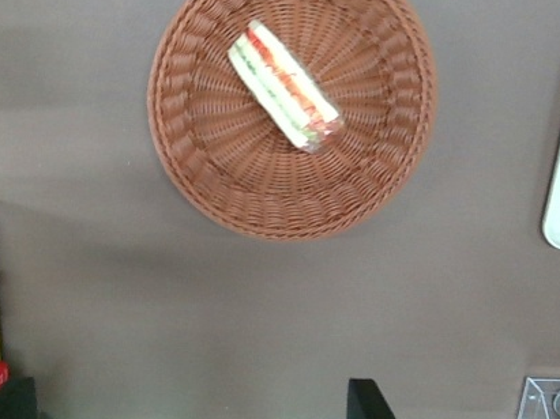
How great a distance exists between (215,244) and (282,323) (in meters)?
0.137

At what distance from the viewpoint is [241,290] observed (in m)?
0.662

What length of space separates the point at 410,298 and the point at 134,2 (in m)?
0.481

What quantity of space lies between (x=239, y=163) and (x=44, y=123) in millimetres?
227

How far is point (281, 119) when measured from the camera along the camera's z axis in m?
0.492

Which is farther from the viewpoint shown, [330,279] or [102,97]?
[330,279]

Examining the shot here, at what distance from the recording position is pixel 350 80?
58.2cm

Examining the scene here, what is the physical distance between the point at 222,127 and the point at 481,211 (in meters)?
0.326

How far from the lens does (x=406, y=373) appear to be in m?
0.716

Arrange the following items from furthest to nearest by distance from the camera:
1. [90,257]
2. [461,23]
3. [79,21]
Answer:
[90,257] > [461,23] > [79,21]

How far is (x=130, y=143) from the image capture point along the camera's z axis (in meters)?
0.597

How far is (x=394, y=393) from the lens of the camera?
0.724 meters

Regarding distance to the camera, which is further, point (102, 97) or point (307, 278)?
point (307, 278)

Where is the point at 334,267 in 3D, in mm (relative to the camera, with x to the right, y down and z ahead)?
(66, 72, 662)

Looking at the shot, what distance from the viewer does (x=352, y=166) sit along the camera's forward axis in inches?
24.02

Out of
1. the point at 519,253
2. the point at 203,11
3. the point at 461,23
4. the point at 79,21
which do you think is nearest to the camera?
the point at 203,11

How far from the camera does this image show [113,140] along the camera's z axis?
595 mm

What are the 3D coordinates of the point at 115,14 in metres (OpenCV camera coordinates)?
(-0.177, -0.210, 0.556)

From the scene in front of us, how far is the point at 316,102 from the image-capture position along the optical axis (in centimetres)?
48.5

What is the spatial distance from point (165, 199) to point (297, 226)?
0.160 meters

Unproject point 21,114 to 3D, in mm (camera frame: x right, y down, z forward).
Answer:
(-294, -108, 577)

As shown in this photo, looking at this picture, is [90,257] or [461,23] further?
[90,257]

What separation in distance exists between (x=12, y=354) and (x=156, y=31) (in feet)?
1.484
